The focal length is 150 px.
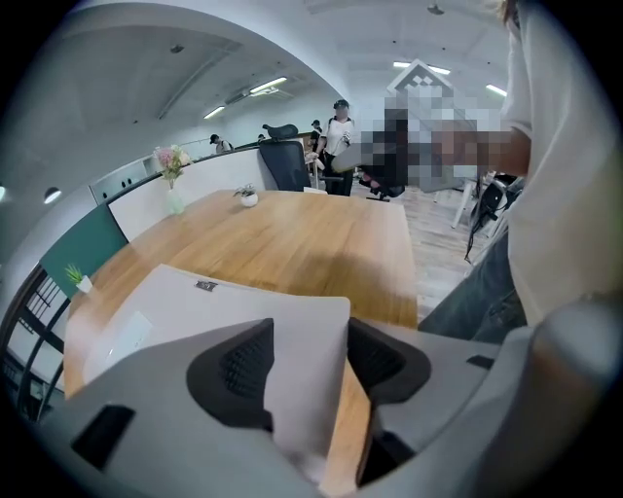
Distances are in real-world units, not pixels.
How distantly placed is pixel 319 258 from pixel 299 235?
9.0 centimetres

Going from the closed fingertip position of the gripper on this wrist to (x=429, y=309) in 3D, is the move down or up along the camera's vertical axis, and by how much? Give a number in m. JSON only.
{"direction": "down", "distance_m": 0.372}

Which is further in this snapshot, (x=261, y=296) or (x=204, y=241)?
(x=204, y=241)

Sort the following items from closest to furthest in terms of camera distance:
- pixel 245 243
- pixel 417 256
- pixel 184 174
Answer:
pixel 245 243, pixel 184 174, pixel 417 256

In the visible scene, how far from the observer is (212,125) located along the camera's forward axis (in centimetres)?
409.1

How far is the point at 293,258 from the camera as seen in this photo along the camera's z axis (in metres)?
0.281

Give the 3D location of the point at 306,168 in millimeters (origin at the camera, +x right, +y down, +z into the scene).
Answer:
(-40, -832, 1406)

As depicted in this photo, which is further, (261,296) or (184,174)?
(184,174)

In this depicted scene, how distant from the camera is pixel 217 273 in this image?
25.7 cm

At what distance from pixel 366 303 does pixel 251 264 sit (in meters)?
0.217

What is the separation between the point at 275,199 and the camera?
0.550 m

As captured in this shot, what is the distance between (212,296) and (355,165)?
24.1 cm

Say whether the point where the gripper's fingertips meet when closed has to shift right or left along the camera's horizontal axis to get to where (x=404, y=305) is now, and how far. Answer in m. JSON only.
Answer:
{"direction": "right", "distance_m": 0.131}

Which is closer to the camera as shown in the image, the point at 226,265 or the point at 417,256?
the point at 226,265

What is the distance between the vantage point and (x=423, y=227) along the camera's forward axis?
1588 mm

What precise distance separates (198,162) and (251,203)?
0.534 meters

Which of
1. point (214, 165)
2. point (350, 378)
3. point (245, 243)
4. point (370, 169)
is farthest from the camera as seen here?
point (214, 165)

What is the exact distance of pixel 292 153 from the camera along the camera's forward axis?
124.4cm

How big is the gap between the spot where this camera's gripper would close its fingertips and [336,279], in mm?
131

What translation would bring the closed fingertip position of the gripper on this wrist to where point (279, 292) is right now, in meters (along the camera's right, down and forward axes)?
(-0.055, 0.015, 0.111)

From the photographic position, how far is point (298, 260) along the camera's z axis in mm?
277

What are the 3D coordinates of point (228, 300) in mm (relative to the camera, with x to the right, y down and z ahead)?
(-83, 52, 134)

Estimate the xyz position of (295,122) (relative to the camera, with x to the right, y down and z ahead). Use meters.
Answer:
(-0.483, -4.234, 3.967)

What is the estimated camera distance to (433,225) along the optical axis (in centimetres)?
161.6

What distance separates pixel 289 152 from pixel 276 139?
17.7 centimetres

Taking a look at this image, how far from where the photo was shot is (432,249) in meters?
1.261

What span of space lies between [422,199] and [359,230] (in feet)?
9.702
